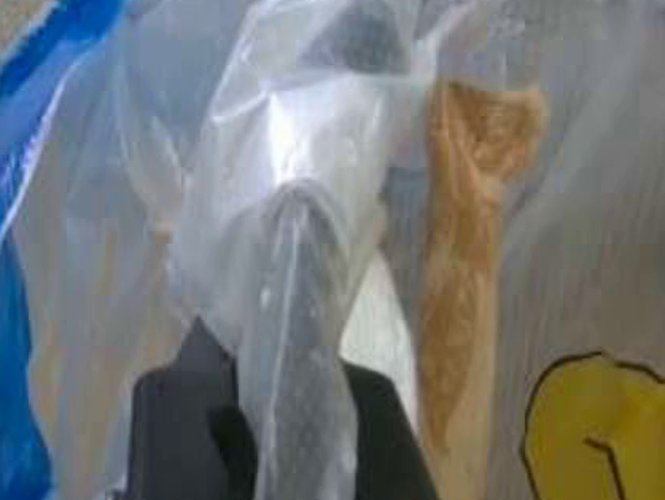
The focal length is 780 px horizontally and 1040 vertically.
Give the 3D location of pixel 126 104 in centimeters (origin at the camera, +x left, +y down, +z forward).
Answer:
(3.9, -2.1, 14.4)

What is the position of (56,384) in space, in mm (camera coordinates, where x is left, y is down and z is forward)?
(57, 21, 153)

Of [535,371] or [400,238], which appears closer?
[400,238]

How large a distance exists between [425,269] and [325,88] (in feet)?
0.18

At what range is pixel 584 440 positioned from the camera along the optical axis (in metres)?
0.24

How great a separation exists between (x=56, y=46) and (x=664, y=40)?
128 millimetres

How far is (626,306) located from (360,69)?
123 millimetres

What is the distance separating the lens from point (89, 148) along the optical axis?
0.15 meters

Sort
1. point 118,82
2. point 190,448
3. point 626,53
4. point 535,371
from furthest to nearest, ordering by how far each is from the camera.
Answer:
point 535,371 > point 626,53 > point 118,82 > point 190,448

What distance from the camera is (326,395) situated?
0.10m

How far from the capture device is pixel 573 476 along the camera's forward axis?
24.7 centimetres

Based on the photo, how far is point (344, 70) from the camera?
12.3cm

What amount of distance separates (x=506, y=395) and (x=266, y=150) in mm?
138

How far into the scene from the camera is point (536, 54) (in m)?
0.17

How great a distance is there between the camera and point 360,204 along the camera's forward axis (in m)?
0.12

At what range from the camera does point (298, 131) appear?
0.373 ft

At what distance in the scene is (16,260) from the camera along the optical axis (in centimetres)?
14.5

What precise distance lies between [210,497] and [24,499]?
0.242 feet

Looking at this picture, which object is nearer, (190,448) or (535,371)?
(190,448)

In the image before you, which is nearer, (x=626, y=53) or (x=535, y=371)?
(x=626, y=53)

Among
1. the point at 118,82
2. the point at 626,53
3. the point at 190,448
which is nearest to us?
the point at 190,448

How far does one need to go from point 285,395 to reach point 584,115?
0.11m

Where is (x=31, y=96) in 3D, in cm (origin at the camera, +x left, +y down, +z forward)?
(6.1, -2.4, 15.2)
